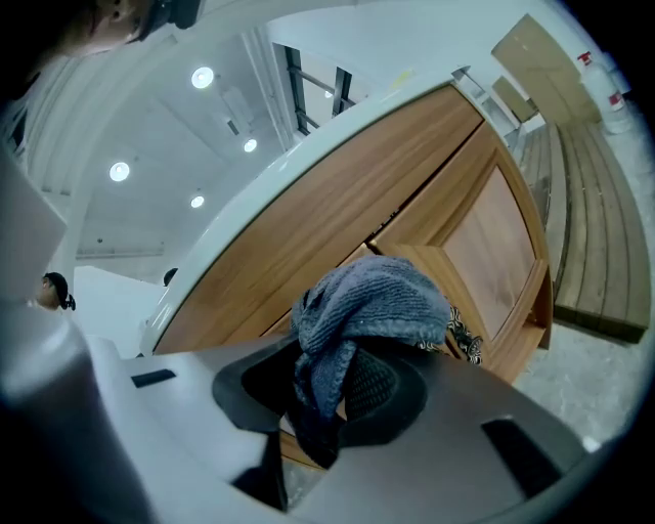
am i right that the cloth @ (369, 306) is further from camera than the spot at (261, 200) no
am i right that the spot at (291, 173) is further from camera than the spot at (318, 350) yes
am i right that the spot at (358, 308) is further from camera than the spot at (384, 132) no
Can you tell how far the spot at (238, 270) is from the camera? approximately 11.3 centimeters
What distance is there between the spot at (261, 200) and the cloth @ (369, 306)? approximately 10.7 centimeters
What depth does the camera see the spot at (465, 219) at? approximately 12.3 centimeters
